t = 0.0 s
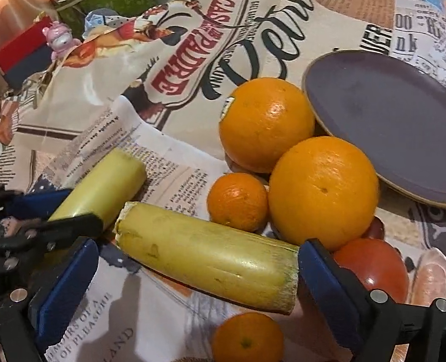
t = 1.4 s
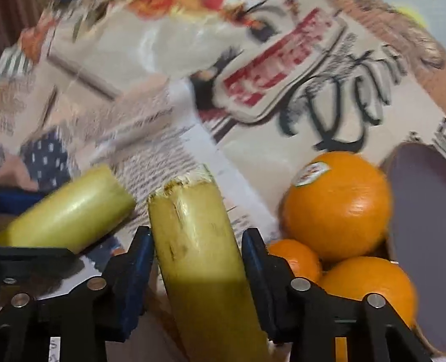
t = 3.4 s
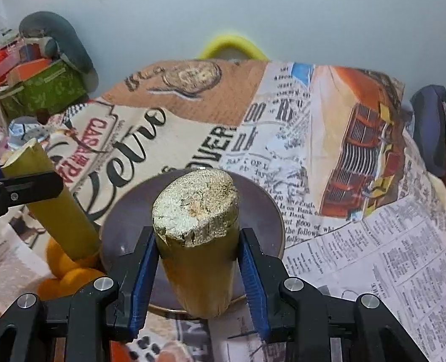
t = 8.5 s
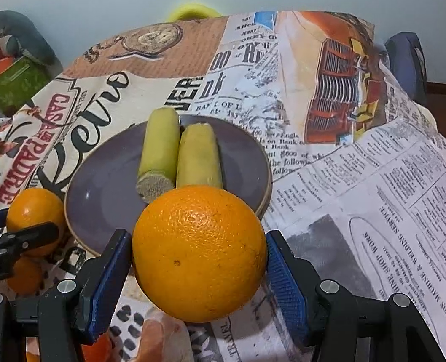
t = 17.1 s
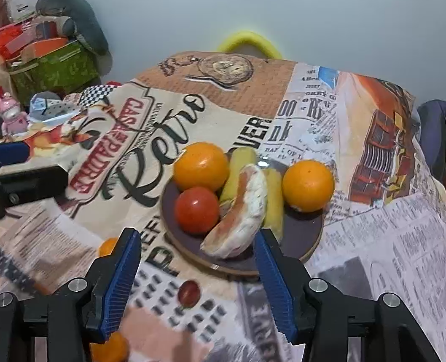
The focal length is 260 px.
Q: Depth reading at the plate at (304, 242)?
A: 26.8 cm.
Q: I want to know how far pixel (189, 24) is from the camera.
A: 120.3 cm.
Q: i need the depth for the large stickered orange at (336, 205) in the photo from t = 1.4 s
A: 13.0 cm.
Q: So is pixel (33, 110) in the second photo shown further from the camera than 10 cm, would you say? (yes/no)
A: Yes.
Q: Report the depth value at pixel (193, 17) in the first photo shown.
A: 32.8 cm.
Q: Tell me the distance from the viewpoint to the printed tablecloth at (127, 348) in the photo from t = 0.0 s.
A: 11.1 cm.
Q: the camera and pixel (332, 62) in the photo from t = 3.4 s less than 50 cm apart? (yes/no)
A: No.
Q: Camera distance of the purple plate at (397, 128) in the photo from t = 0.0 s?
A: 18.3 cm.
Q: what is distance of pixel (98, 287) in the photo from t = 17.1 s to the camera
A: 7.1 cm.
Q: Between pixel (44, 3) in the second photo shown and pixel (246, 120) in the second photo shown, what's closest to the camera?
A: Pixel (246, 120) in the second photo shown.
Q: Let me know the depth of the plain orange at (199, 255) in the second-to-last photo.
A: 9.4 cm.
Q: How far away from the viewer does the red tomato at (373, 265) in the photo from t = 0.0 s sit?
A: 9.9 cm.
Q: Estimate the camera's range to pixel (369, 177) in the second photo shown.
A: 12.9 cm.
